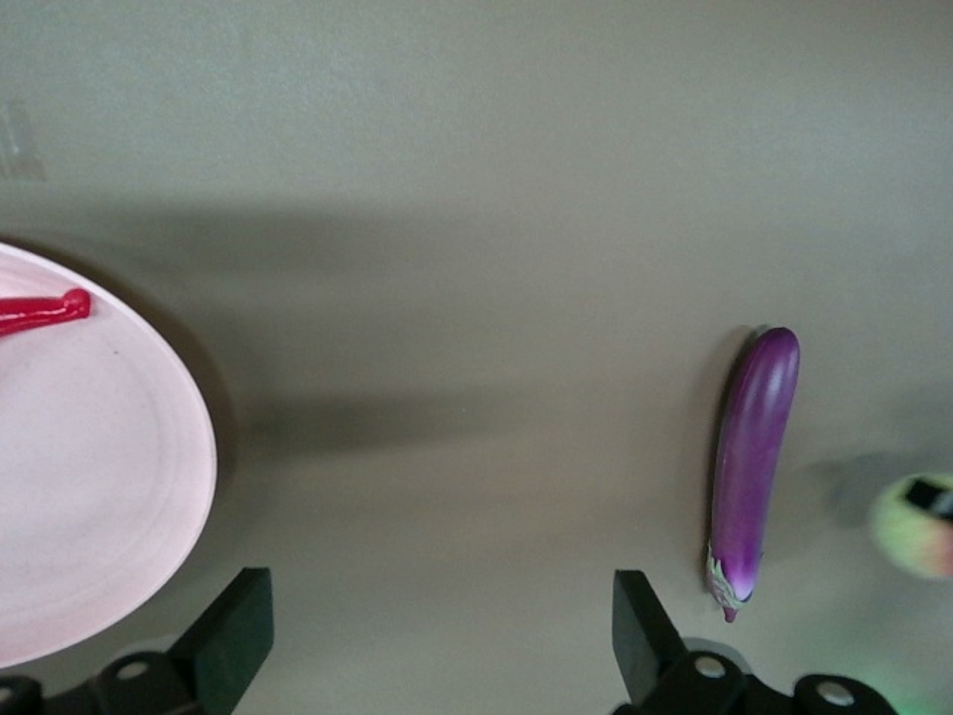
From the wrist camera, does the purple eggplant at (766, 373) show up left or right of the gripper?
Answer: Looks like right.
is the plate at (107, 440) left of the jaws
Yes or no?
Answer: Yes.
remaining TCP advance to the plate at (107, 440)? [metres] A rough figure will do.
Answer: Around 0.11 metres to go.
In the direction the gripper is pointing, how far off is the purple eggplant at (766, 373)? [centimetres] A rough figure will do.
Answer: Looks like 21 centimetres.
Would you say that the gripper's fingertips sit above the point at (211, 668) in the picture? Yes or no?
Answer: Yes.
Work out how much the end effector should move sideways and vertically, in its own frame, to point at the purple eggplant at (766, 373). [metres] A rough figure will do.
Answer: Move the gripper 0.19 metres to the right and 0.04 metres up.
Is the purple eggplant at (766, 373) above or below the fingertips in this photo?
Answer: The purple eggplant at (766, 373) appears above the fingertips in the photo.
